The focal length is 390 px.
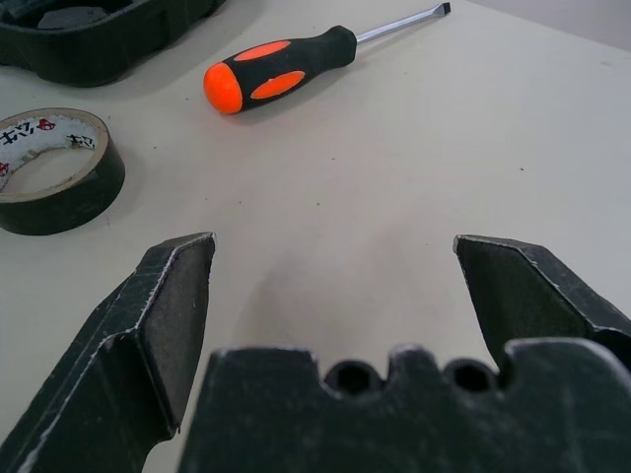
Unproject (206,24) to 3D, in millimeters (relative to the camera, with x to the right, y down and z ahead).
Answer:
(-63, -127, 234)

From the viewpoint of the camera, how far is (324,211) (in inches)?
6.04

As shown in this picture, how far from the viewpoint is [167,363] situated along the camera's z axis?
66 millimetres

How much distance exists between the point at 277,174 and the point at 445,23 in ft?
0.58

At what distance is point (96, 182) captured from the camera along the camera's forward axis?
0.14 m

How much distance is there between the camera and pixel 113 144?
15.2 centimetres

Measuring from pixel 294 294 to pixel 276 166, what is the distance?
0.211 ft

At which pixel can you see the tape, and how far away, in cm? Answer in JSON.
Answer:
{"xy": [50, 167], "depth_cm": 15.5}

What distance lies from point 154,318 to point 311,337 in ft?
0.22

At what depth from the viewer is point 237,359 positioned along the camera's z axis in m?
0.05

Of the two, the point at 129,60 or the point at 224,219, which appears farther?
the point at 129,60

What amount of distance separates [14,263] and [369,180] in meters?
0.13

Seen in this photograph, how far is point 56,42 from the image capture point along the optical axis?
0.17 metres

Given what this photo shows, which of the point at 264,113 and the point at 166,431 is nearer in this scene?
the point at 166,431

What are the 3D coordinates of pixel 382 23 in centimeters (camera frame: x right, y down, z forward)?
(4.6, -13.6, 24.9)

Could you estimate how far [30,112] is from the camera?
5.95 inches

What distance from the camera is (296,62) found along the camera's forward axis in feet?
0.61

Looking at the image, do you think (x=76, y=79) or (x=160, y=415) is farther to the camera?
(x=76, y=79)
